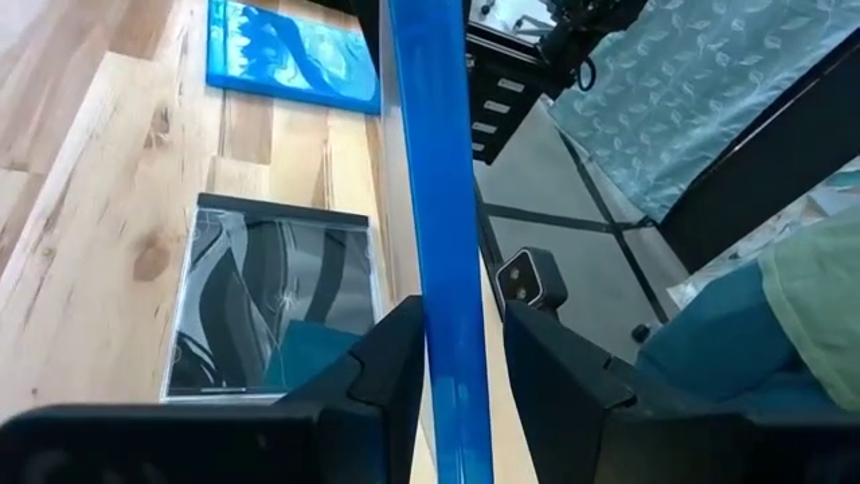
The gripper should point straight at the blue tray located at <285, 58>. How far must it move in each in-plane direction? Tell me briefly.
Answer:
160 millimetres left and 85 millimetres up.
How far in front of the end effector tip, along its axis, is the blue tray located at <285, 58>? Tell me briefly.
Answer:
Something like 376 millimetres.
